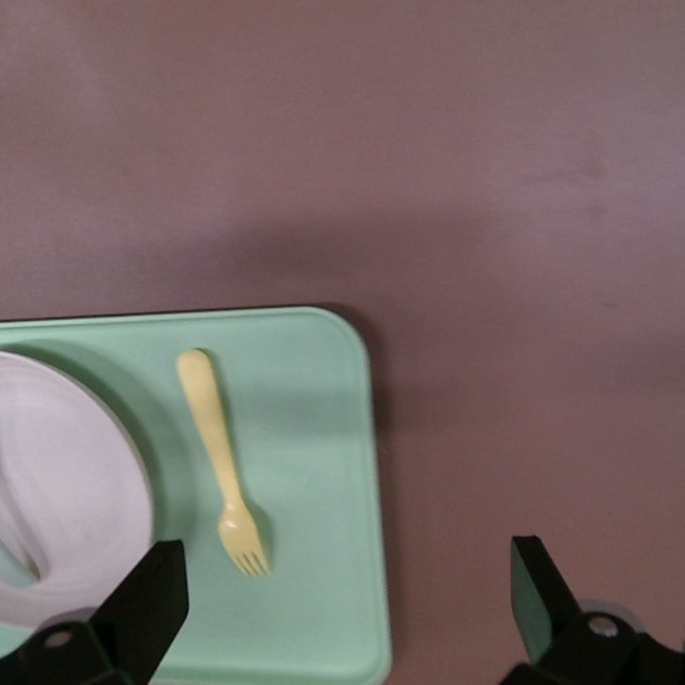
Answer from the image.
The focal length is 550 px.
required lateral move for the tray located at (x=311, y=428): left
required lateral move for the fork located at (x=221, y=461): left
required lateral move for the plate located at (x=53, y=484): left
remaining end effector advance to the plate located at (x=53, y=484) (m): 0.21
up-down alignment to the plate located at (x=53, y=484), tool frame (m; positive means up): -0.06
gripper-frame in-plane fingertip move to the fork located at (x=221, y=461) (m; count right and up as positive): (-0.09, -0.04)
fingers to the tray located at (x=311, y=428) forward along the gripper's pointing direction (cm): 18
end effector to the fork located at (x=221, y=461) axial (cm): 19
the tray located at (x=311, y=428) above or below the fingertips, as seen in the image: above
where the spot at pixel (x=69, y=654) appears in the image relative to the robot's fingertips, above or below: below
